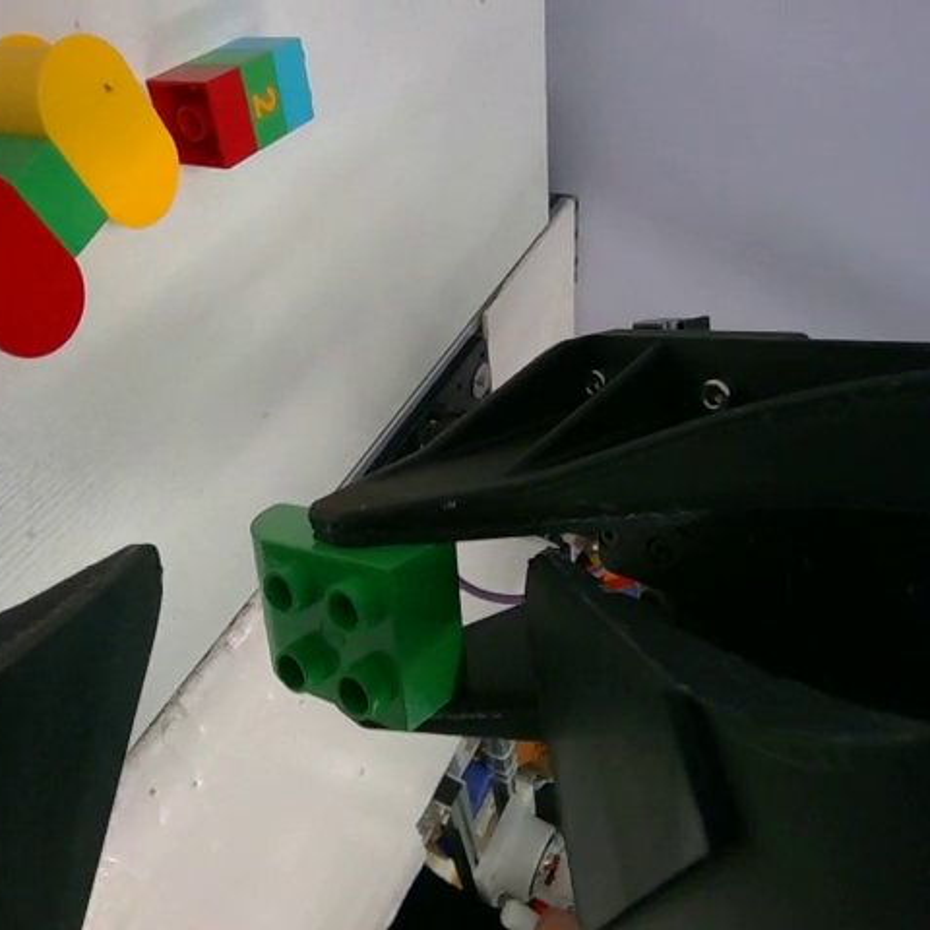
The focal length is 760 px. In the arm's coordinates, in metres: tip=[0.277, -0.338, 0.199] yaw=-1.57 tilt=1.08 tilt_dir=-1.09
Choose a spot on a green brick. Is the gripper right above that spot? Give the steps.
Green brick: at (359, 619)
Going straight down, the gripper lands at: (338, 562)
Gap right in the picture ~ -0.015 m, after correcting for the viewing angle (in raw pixels, the point is right of the landing spot)
Gap up in the picture ~ 0.001 m
Picture right, in the arm's axes = (cos(yaw), sin(yaw)) = (cos(-1.57), sin(-1.57)) = (0.001, -1.000)
Picture up, in the arm's axes = (-sin(yaw), cos(yaw)) = (1.000, 0.001)
Move = gap right * picture right + gap up * picture up = -0.015 * (0.001, -1.000) + 0.001 * (1.000, 0.001) = (0.001, 0.015) m
Target = tip + move = (0.277, -0.338) + (0.001, 0.015) = (0.278, -0.323) m
Length of the move = sqrt(0.001**2 + 0.015**2) = 0.015 m
Lined up (within 0.02 m)? 0.015 < 0.02, so yes
